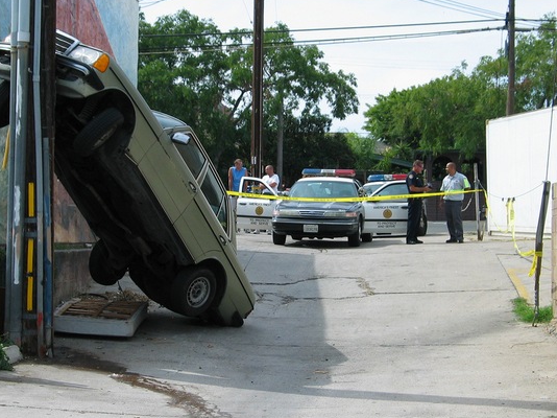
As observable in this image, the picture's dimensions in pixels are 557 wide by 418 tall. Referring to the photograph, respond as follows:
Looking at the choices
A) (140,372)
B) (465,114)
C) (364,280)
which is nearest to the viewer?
(140,372)

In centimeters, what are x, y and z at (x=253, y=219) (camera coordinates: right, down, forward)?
(-62, 28, 2147)

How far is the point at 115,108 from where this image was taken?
873cm

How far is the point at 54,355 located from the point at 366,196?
528 inches

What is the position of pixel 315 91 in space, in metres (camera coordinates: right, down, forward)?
(2.33, -7.38, 53.19)

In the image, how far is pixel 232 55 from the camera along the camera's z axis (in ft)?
165

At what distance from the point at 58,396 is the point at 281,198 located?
45.8ft

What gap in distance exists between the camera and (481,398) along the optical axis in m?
7.42

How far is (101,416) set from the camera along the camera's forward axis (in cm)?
639

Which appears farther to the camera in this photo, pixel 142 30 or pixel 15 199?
pixel 142 30

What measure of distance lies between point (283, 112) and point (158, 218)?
150 ft

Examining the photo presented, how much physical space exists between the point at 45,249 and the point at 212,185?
2672mm

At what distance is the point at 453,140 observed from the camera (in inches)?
2010

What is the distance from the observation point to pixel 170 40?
170 ft

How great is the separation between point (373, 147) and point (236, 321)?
65041mm

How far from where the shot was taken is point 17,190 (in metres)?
8.37

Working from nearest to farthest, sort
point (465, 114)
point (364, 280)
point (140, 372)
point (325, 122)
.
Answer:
1. point (140, 372)
2. point (364, 280)
3. point (465, 114)
4. point (325, 122)

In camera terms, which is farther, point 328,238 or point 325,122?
point 325,122

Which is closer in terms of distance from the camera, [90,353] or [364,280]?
[90,353]

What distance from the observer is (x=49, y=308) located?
8.43m

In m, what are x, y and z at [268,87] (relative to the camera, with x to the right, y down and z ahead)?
(-0.62, -7.54, 52.39)

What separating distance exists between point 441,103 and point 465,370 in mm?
42125

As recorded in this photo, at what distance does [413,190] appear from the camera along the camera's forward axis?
1980cm
